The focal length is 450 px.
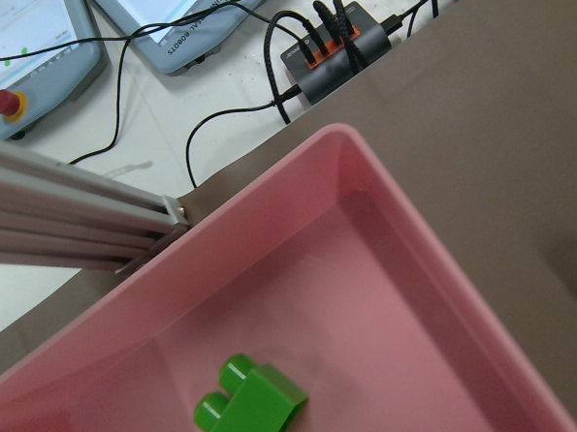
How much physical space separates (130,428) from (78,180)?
210 mm

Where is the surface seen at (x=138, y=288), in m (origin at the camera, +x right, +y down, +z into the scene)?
(-0.089, 0.043, 0.267)

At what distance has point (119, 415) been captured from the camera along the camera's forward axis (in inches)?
14.08

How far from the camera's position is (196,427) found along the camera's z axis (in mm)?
338

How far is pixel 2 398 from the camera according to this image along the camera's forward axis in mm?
297

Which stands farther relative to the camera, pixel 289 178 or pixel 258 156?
pixel 258 156

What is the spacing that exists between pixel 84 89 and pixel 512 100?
484 mm

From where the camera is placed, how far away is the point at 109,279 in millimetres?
377

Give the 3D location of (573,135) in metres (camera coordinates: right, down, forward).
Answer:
(0.189, -0.054, 0.294)

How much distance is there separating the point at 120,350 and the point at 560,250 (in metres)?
0.320

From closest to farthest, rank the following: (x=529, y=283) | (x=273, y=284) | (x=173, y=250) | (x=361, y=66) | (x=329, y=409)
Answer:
(x=173, y=250), (x=529, y=283), (x=329, y=409), (x=273, y=284), (x=361, y=66)

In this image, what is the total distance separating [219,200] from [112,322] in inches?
4.75

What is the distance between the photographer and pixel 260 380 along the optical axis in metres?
0.295

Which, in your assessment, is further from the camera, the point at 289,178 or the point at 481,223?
the point at 481,223

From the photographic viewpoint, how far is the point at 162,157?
51.5 centimetres

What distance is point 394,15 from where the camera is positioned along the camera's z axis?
43.0 centimetres

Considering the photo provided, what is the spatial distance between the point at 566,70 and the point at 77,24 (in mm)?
516

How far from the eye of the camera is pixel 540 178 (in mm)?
295

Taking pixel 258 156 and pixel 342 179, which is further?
pixel 258 156

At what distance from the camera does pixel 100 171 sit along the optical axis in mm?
537

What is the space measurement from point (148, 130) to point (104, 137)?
0.201 feet

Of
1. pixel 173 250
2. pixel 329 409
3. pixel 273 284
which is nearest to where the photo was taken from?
pixel 173 250

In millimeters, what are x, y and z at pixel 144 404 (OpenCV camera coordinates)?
(-114, 149, 353)
